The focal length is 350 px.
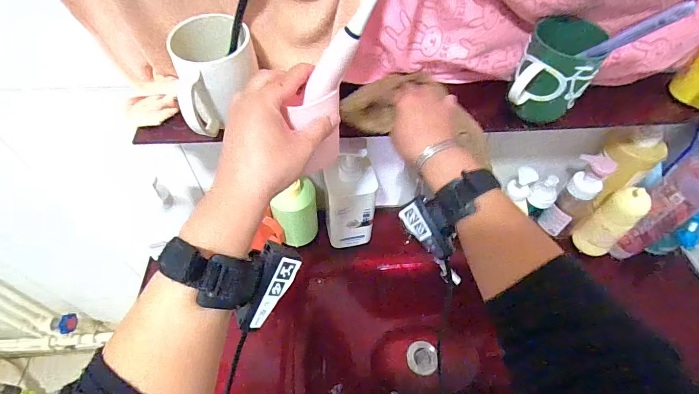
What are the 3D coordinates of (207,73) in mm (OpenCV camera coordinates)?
(-140, -122, 346)

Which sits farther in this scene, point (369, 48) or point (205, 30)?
point (369, 48)

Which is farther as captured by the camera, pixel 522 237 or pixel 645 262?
pixel 645 262

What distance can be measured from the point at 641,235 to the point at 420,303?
1.352ft

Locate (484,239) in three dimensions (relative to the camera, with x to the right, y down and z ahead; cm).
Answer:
(12.1, 3.8, 31.5)

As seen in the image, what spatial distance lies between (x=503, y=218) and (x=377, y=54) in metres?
0.25

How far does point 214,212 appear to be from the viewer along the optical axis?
0.25 metres

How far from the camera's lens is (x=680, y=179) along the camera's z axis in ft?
1.75

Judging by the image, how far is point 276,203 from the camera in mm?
572

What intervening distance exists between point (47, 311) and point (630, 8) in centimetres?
143.0

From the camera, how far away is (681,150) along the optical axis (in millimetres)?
600

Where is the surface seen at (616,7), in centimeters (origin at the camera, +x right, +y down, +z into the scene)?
(27.7, -19.6, 36.3)

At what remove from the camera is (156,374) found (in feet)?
0.69

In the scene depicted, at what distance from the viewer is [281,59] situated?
0.41 metres

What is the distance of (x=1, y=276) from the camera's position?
889 millimetres

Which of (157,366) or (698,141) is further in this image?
(698,141)

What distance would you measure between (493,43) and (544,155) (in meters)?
0.26

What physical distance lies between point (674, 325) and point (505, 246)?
25.63 inches

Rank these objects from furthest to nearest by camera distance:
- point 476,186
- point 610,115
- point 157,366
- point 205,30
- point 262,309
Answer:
point 610,115 > point 205,30 > point 476,186 > point 262,309 > point 157,366

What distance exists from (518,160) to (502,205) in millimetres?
327

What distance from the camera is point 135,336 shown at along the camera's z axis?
219 mm

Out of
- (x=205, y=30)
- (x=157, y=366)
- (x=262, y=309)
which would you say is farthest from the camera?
(x=205, y=30)

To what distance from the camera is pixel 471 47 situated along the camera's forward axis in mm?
413
